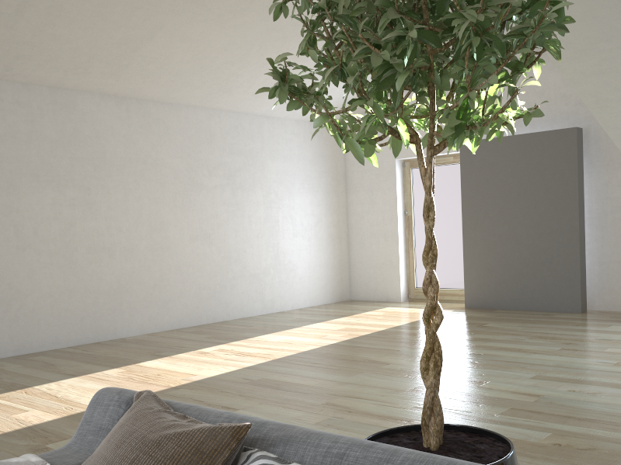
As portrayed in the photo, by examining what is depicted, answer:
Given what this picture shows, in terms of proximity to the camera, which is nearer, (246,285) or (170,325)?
(170,325)

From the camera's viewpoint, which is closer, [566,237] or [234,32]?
[234,32]

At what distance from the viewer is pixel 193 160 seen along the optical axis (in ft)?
29.0

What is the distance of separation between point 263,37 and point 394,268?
414cm

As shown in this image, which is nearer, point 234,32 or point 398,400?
point 398,400

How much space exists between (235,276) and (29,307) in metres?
2.79

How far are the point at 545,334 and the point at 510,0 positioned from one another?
5.84 metres

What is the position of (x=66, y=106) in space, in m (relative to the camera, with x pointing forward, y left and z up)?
(7.62, 2.61, 1.34)

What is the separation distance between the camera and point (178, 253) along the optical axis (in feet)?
28.2

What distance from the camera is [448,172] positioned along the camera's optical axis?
32.7 ft

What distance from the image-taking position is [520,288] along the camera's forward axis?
8.68m

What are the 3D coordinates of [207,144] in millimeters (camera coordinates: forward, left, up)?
(9008, 1311, 1122)

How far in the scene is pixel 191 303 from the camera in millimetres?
8719

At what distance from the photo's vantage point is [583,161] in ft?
27.2

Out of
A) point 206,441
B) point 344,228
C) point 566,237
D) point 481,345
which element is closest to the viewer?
point 206,441

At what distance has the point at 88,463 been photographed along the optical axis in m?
1.69

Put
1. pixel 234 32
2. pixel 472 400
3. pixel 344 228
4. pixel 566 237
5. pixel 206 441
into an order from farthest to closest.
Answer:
pixel 344 228 > pixel 566 237 > pixel 234 32 > pixel 472 400 > pixel 206 441

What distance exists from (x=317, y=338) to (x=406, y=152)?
3.97m

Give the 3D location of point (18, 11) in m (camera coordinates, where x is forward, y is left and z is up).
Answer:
(6.26, 2.54, 1.92)

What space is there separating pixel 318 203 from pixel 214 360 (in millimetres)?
4653

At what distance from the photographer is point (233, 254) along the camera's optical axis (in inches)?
364

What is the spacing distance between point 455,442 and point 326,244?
879 centimetres

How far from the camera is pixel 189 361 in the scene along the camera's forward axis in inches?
247
